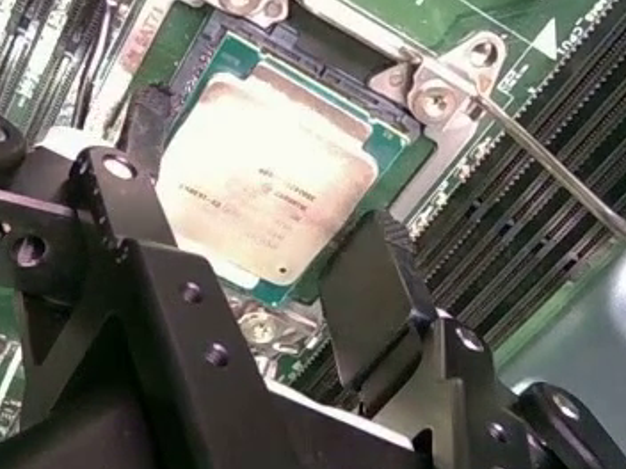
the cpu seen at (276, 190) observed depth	154 millimetres.
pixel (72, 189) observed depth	112 millimetres.
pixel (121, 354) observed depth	88 millimetres.
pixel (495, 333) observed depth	191 millimetres.
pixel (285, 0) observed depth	137 millimetres.
